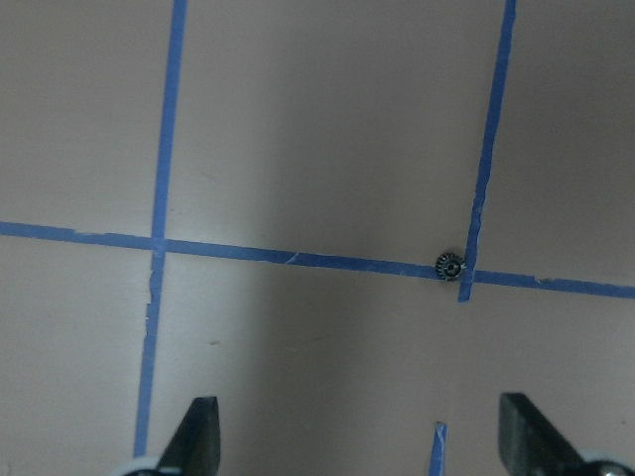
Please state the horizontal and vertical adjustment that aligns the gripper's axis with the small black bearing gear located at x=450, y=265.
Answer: To center the small black bearing gear located at x=450, y=265 on the tool axis, the gripper moves 0.088 m to the right and 0.015 m up.
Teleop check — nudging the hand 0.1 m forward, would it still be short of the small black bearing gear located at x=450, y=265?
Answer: Yep
